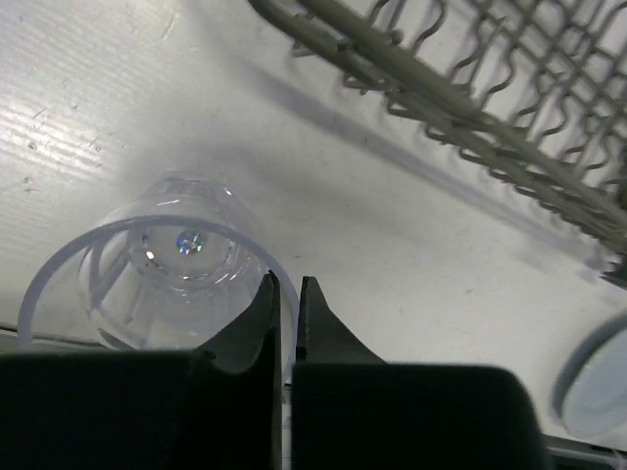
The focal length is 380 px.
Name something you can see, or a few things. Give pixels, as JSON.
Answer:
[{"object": "glass", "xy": [158, 275]}]

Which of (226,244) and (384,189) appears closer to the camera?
(226,244)

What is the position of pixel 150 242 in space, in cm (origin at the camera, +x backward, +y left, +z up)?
(-19.3, 8.2, -0.2)

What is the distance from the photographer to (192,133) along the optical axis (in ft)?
0.604

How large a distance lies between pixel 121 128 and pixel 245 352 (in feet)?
0.465

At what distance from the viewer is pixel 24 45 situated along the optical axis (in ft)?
0.497

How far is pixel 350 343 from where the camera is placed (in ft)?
0.269

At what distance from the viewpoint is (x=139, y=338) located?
197 millimetres

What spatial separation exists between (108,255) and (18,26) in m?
0.100

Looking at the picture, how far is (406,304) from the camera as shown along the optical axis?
272 mm

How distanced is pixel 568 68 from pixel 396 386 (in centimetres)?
28.5

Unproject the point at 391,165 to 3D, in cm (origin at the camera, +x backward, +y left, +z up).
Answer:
(-22.6, -4.7, 4.2)

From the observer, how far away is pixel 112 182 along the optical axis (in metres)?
0.180

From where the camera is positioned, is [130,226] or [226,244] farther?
[226,244]

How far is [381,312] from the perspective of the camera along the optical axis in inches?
10.53

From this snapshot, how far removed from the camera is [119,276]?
0.631 ft

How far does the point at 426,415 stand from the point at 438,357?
0.303 metres

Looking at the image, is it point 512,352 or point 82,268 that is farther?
point 512,352
